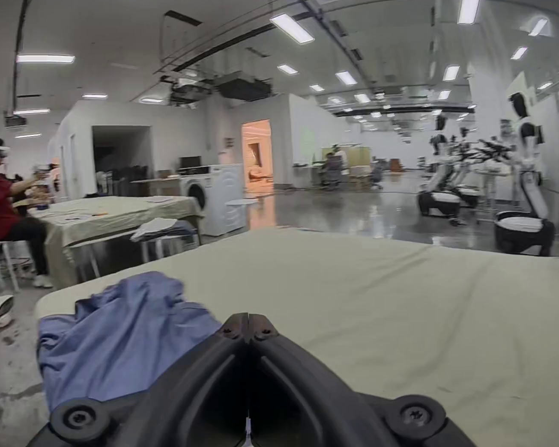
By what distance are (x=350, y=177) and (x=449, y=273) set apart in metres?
6.796

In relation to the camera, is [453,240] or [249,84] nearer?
[453,240]

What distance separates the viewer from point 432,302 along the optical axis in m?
0.513

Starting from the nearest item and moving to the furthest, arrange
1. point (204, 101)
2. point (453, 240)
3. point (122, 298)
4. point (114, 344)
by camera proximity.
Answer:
point (114, 344) < point (122, 298) < point (453, 240) < point (204, 101)

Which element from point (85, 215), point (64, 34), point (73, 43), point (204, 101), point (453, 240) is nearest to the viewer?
point (85, 215)

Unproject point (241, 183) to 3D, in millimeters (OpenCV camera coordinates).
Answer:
(-481, -511, 3087)

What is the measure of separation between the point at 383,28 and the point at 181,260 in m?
8.392

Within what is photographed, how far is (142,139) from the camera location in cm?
637.7

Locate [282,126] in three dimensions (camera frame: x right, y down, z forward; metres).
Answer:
(0.149, -3.069, 7.366)

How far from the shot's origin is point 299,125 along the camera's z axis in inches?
294.45

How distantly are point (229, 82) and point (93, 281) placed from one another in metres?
6.991

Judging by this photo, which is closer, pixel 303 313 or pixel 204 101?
pixel 303 313

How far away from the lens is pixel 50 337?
0.322m

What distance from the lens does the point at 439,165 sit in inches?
126.52

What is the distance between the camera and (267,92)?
7123 millimetres

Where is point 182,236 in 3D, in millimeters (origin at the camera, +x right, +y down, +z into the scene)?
(-555, 81, 1328)

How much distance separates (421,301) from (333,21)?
803.0 cm

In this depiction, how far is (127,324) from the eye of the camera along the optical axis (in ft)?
1.295

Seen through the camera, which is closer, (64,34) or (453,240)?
(453,240)

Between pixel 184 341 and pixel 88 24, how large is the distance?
7.623 metres

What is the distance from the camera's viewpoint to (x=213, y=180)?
263.9cm

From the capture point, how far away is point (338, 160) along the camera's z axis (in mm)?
6751

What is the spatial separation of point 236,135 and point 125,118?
388.9 centimetres
